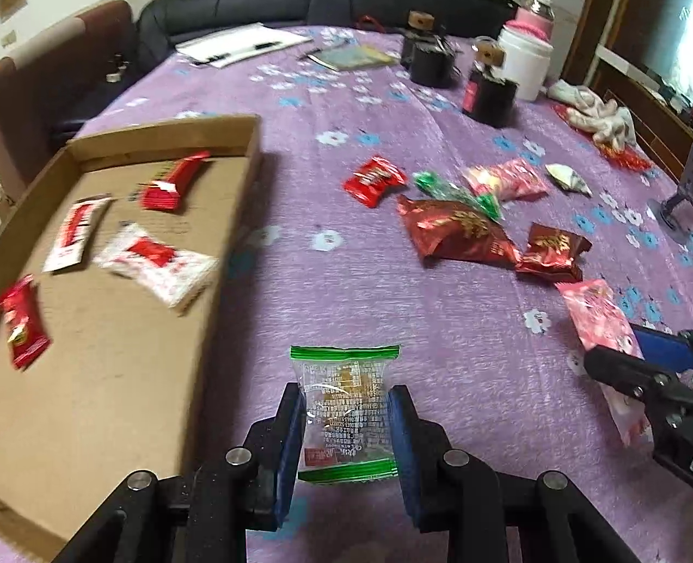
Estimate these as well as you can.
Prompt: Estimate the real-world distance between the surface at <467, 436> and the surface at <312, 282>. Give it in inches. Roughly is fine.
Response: It's about 5 inches.

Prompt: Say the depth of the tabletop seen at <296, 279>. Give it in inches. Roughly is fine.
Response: About 7 inches from the camera.

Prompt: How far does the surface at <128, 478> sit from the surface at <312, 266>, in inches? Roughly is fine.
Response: 6 inches or so.

